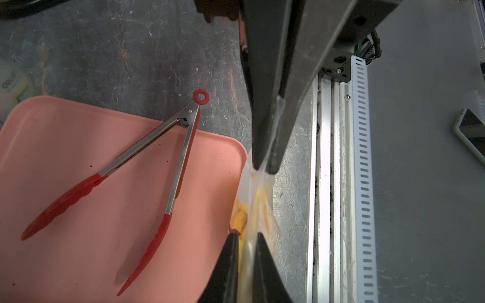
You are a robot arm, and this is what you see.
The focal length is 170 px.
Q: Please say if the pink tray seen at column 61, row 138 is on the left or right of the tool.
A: left
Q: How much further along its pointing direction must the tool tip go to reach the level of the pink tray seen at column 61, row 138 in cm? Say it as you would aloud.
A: fourteen centimetres
